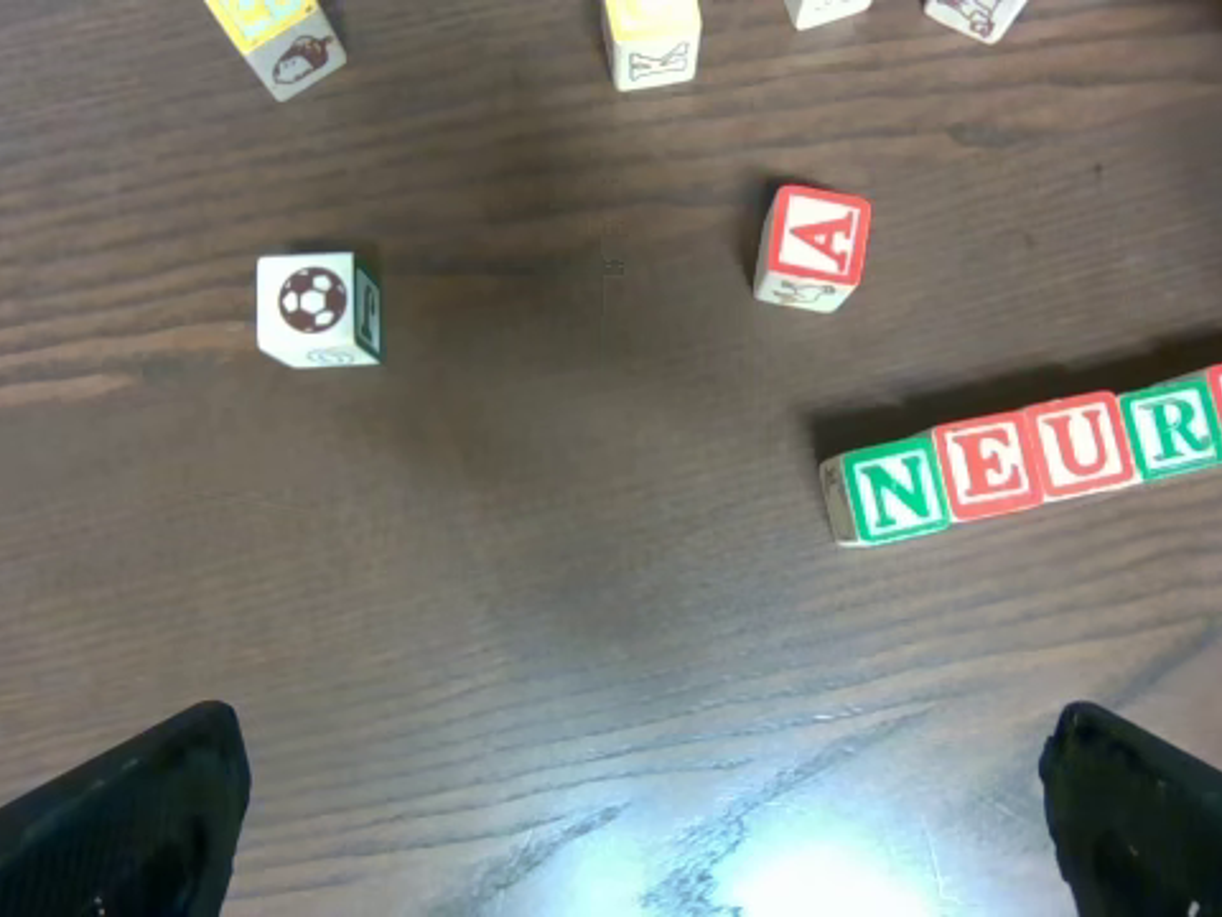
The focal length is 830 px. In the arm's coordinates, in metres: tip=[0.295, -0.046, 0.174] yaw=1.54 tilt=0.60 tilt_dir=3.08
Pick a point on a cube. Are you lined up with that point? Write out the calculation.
Cube: pixel (650, 49)
Going straight down, the gripper lands at: (620, 640)
Offset right in the image: about 0.007 m
Offset up in the image: about 0.194 m
Image right, in the arm's axes = (cos(yaw), sin(yaw)) = (cos(1.54), sin(1.54)) = (0.031, 1.000)
Image up, in the arm's axes = (-sin(yaw), cos(yaw)) = (-1.000, 0.031)
Move = offset right * image right + offset up * image up = 0.007 * (0.031, 1.000) + 0.194 * (-1.000, 0.031) = (-0.194, 0.013) m
Goal = tip + move = (0.295, -0.046) + (-0.194, 0.013) = (0.101, -0.033) m
Distance to move = sqrt((-0.194)^2 + 0.013^2) = 0.194 m
Lined up (within 0.02 m)? 0.194 >= 0.02, so no
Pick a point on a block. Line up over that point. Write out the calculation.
Block: pixel (316, 291)
Going straight down, the gripper lands at: (620, 640)
Offset right in the image: about -0.095 m
Offset up in the image: about 0.107 m
Image right, in the arm's axes = (cos(yaw), sin(yaw)) = (cos(1.54), sin(1.54)) = (0.031, 1.000)
Image up, in the arm's axes = (-sin(yaw), cos(yaw)) = (-1.000, 0.031)
Move = offset right * image right + offset up * image up = -0.095 * (0.031, 1.000) + 0.107 * (-1.000, 0.031) = (-0.110, -0.092) m
Goal = tip + move = (0.295, -0.046) + (-0.110, -0.092) = (0.185, -0.138) m
Distance to move = sqrt((-0.110)^2 + (-0.092)^2) = 0.143 m
Lined up before the move (within 0.02 m)? 0.143 >= 0.02, so no
